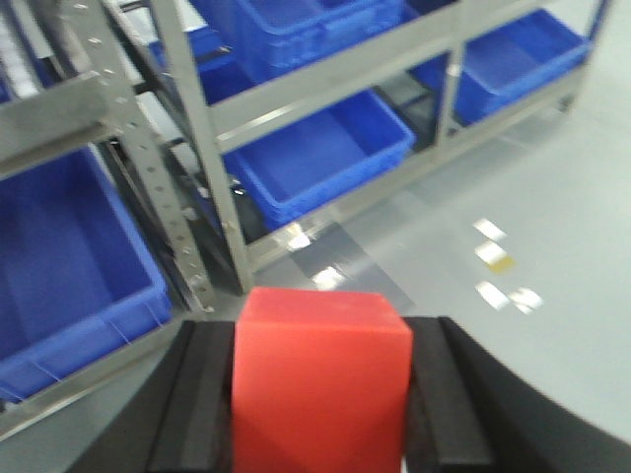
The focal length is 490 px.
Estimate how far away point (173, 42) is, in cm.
73.5
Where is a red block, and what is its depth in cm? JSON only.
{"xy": [322, 359], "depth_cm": 9.4}
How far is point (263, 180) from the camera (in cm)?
115.9
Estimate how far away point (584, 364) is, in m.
1.16
